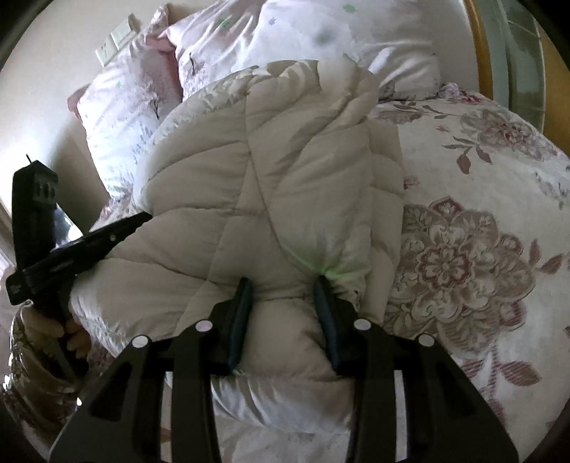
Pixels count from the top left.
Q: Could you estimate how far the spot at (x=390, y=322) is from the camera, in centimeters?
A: about 11.0 centimeters
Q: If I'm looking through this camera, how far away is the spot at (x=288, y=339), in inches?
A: about 3.7 inches
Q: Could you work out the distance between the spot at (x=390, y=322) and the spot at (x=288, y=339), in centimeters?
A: about 6.2 centimeters
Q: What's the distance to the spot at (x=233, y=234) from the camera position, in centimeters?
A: about 12.5 centimeters
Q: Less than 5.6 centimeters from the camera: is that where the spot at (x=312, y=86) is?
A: no
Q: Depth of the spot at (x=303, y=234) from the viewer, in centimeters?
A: about 11.7 centimeters
